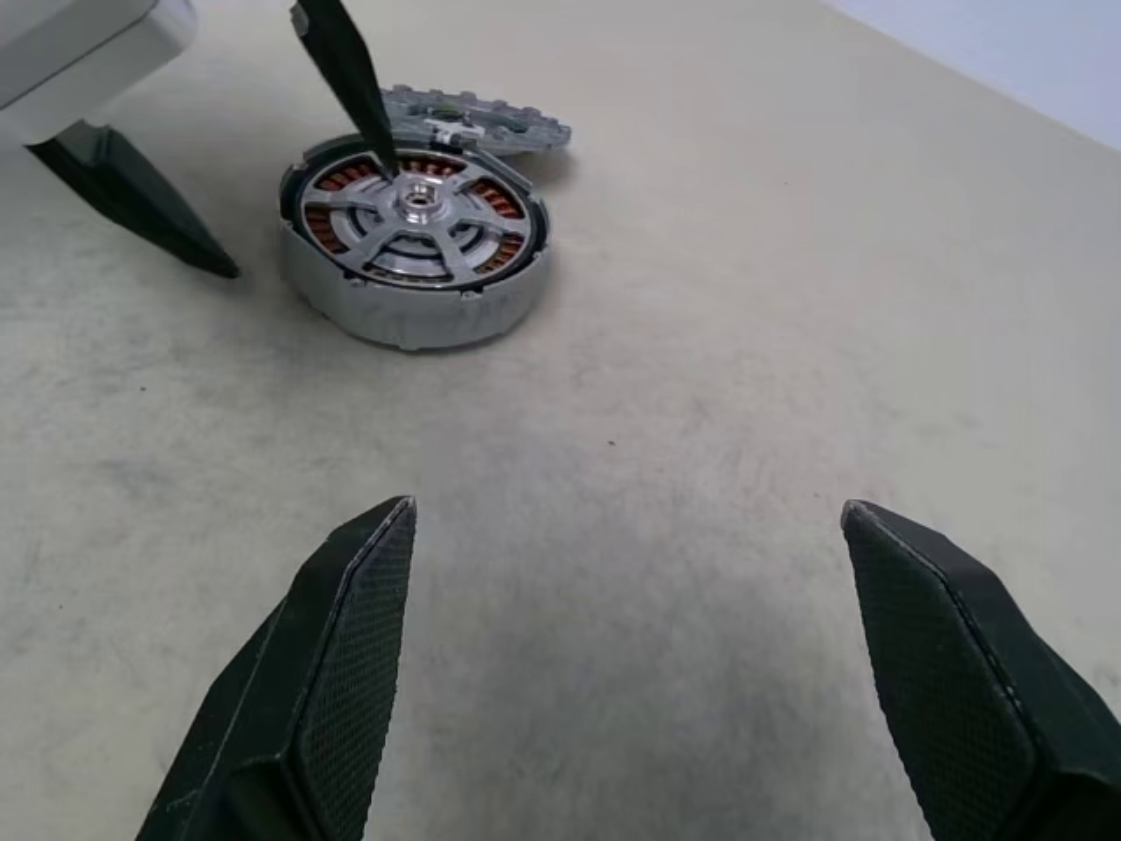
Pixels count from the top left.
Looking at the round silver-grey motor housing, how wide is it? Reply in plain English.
The width across the round silver-grey motor housing works out to 8.1 cm.
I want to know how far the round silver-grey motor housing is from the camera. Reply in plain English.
From the look of it, the round silver-grey motor housing is 21.7 cm from the camera.
